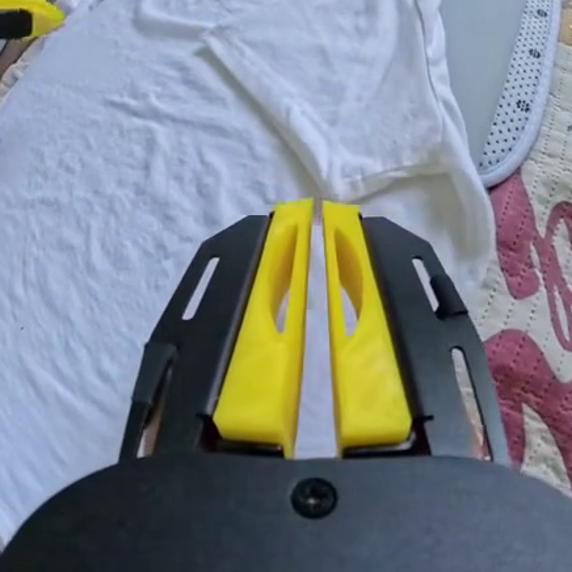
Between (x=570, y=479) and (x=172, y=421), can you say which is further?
(x=570, y=479)

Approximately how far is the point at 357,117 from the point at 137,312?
21.1cm

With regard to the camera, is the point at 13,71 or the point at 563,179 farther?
the point at 13,71

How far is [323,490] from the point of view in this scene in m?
0.05

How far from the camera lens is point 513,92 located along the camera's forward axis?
0.752ft

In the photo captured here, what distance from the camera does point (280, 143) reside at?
0.841ft

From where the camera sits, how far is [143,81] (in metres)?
0.30

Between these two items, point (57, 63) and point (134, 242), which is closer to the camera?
point (134, 242)

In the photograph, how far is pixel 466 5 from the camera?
25.3cm

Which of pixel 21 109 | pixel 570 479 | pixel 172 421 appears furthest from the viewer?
pixel 21 109

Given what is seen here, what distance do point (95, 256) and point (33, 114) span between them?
8.51 inches

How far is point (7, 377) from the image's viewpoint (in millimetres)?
257

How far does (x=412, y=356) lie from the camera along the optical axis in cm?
7.2

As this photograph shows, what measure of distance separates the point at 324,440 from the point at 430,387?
143mm

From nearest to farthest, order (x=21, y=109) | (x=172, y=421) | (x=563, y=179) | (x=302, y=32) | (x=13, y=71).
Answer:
(x=172, y=421), (x=563, y=179), (x=302, y=32), (x=21, y=109), (x=13, y=71)

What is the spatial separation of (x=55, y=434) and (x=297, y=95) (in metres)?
0.32

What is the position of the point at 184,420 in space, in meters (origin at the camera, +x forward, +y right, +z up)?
(0.066, -0.019, -0.025)

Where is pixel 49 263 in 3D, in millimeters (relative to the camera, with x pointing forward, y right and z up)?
(273, -195, 12)

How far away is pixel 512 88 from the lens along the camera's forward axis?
23.0cm

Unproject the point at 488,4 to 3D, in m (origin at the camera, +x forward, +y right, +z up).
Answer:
(0.249, 0.192, 0.259)

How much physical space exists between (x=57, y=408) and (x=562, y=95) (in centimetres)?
47.2

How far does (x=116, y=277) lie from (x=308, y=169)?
15.9cm

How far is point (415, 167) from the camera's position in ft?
0.76
